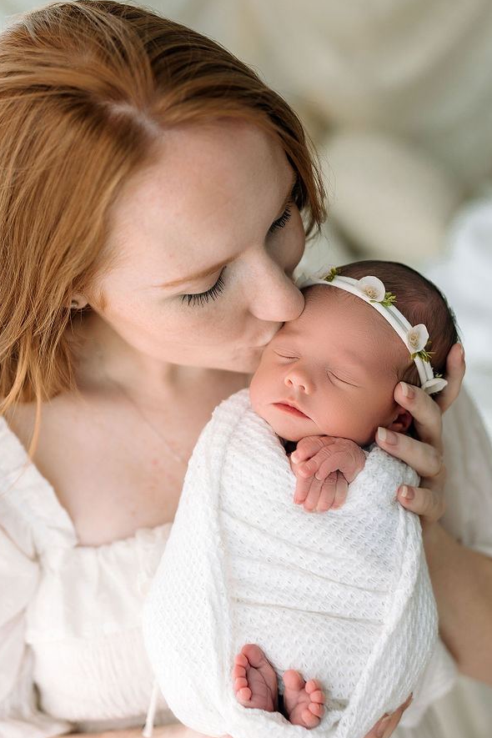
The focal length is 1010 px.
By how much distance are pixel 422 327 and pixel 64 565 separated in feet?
1.39

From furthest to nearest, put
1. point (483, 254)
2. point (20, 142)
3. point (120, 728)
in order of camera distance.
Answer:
point (483, 254) → point (120, 728) → point (20, 142)

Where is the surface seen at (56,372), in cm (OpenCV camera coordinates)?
(-19, 0, 101)

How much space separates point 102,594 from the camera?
99cm

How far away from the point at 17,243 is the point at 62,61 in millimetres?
167

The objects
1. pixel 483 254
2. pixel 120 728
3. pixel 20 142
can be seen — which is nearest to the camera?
pixel 20 142

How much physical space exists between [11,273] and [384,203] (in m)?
1.90

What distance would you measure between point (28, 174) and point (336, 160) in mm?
1958

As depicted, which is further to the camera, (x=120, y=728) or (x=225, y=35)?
(x=225, y=35)

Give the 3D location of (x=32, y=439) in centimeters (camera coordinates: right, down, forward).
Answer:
(-22, 7, 101)

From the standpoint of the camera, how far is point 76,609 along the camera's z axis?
3.24 feet

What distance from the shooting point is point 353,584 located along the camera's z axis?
86 centimetres

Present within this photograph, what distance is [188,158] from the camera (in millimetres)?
831

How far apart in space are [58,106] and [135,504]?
422 millimetres

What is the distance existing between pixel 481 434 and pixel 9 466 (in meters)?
0.50

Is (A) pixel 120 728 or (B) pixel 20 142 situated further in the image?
(A) pixel 120 728

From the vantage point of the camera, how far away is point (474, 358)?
236 centimetres

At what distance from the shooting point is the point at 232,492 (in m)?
0.89

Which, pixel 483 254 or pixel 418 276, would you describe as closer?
pixel 418 276

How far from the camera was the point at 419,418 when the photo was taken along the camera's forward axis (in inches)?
37.7

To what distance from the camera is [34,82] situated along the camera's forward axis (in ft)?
2.74

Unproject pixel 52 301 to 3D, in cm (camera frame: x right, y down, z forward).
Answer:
(-18, -6, 91)

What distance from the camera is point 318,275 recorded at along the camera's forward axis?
3.44 ft
